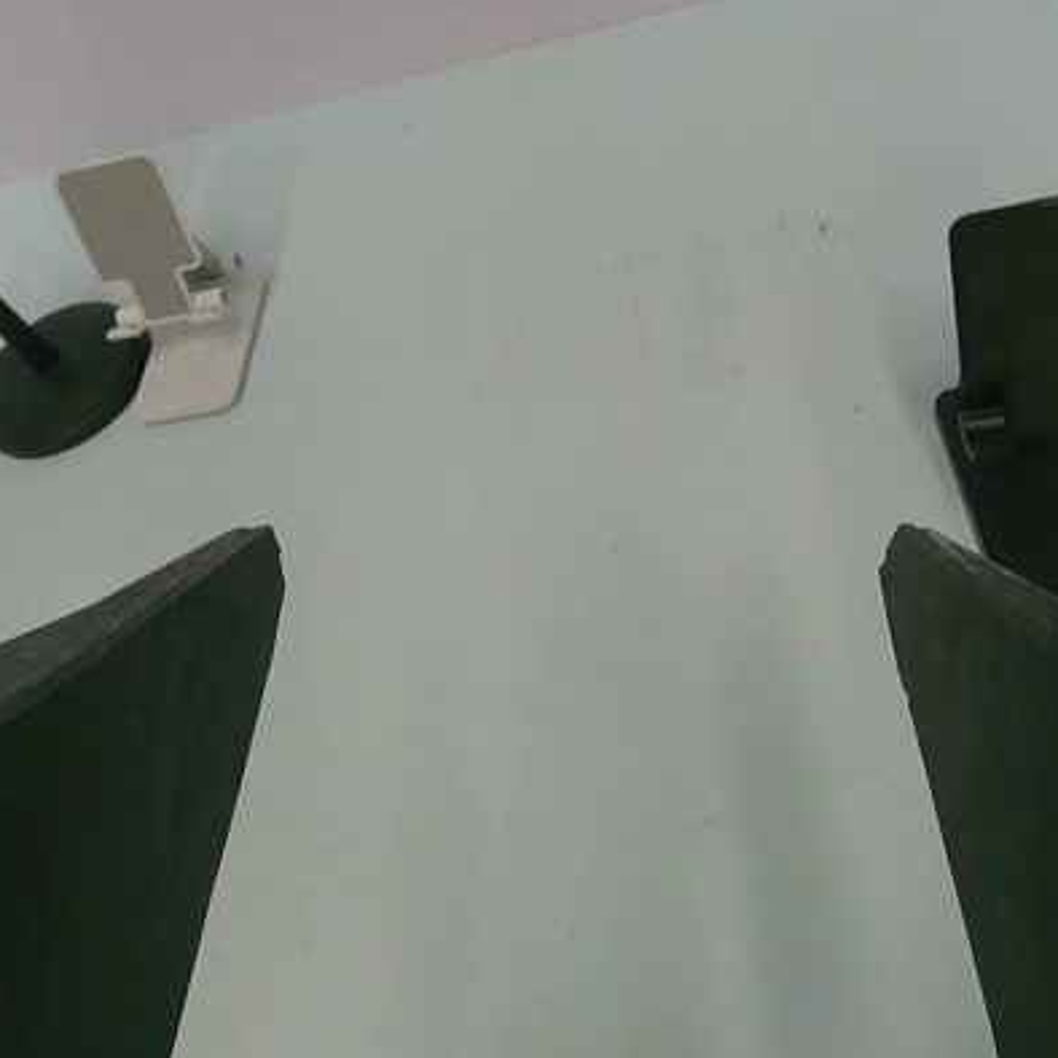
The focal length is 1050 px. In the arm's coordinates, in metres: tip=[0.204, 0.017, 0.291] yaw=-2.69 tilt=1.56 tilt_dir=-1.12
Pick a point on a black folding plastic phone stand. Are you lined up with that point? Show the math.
Black folding plastic phone stand: at (1048, 275)
Where the gripper would land, going straight down: (797, 966)
Gap right in the picture ~ 0.126 m
Gap up in the picture ~ 0.197 m
Picture right, in the arm's axes = (cos(yaw), sin(yaw)) = (cos(-2.69), sin(-2.69)) = (-0.900, -0.436)
Picture up, in the arm's axes = (-sin(yaw), cos(yaw)) = (0.436, -0.900)
Move = gap right * picture right + gap up * picture up = 0.126 * (-0.900, -0.436) + 0.197 * (0.436, -0.900) = (-0.028, -0.232) m
Target = tip + move = (0.204, 0.017) + (-0.028, -0.232) = (0.176, -0.215) m
Distance to move = sqrt((-0.028)**2 + (-0.232)**2) = 0.234 m
Lined up (within 0.02 m)? 0.234 >= 0.02, so no
